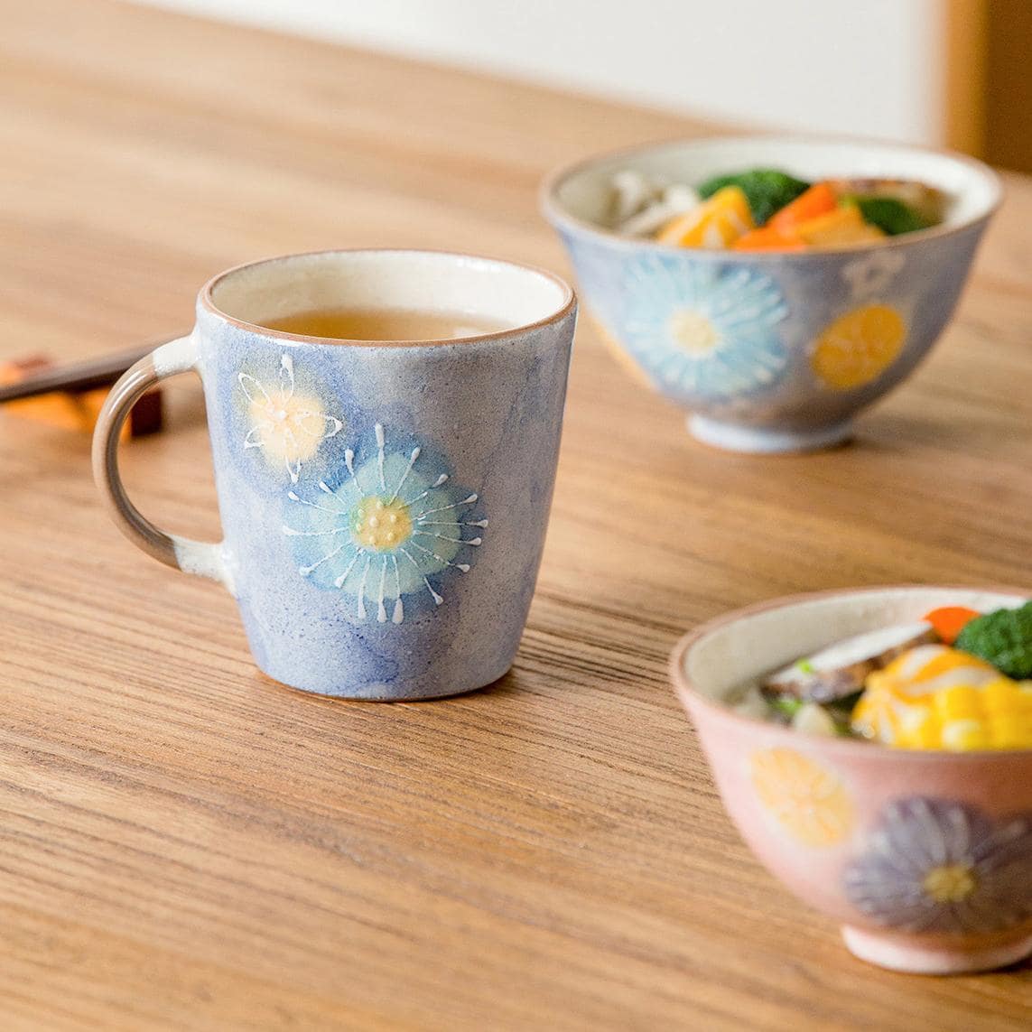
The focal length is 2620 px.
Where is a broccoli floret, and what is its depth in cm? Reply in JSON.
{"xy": [758, 190], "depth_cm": 74.9}
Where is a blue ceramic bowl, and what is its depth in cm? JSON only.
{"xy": [772, 303], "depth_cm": 72.6}
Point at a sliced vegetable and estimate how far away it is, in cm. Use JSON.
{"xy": [845, 664], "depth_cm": 53.4}
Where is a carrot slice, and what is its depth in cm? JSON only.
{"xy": [767, 240], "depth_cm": 73.3}
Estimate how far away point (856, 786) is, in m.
0.499
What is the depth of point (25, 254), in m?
0.889
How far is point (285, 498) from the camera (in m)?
0.592
